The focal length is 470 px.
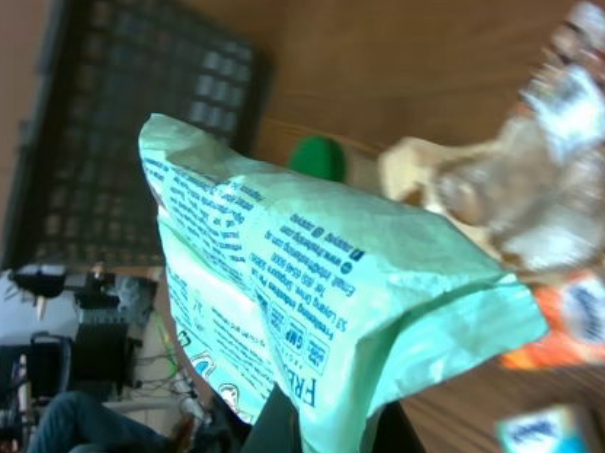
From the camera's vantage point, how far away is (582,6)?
1.007 feet

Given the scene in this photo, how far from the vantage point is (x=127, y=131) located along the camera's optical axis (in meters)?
0.610

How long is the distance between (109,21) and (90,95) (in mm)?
87

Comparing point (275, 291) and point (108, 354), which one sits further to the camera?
point (108, 354)

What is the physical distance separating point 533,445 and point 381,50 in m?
0.394

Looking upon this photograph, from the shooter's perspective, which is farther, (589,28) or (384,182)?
(384,182)

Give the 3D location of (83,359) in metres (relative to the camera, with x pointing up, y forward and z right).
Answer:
(-0.980, 3.616, -1.596)

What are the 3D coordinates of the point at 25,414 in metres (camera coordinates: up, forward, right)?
(-0.928, 2.439, -1.354)

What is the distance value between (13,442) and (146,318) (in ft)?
4.785

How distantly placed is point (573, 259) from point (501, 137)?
11.8cm

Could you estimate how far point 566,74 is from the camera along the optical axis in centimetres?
27.1

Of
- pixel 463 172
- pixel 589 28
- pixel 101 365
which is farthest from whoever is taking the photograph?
pixel 101 365

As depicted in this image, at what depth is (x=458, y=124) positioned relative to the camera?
0.385 meters

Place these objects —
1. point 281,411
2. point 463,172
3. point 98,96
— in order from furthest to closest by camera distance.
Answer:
point 98,96 → point 463,172 → point 281,411

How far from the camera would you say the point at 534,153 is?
29.1cm

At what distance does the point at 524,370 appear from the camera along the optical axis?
297 millimetres

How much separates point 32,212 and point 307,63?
0.378 metres

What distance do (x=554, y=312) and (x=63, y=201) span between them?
1.811ft

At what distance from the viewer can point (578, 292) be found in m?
0.246

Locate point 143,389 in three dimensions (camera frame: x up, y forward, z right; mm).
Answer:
(-1207, 3584, -1162)

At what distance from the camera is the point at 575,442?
0.782ft

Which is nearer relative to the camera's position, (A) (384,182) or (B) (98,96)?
(A) (384,182)

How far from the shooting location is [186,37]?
61.7 cm
